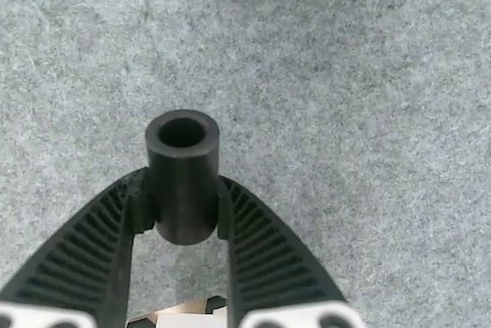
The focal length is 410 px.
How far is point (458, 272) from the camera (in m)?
0.26
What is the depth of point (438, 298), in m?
0.26
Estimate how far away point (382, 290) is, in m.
0.26
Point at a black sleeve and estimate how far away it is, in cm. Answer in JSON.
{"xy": [182, 173], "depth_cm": 11.2}
